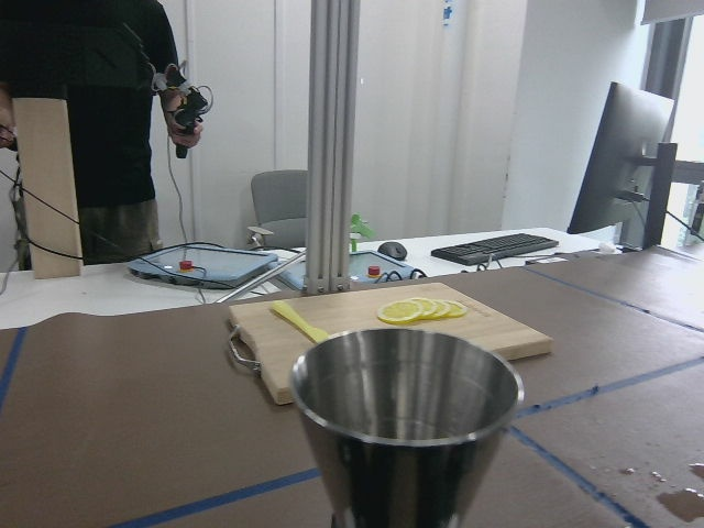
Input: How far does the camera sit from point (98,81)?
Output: 111.2 centimetres.
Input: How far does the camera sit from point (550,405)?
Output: 48.4 centimetres.
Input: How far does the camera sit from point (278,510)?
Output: 34.1 centimetres.
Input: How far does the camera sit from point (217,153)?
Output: 253.3 centimetres.
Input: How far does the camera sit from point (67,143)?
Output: 112.0 centimetres.
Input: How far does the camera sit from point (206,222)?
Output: 259.2 centimetres.
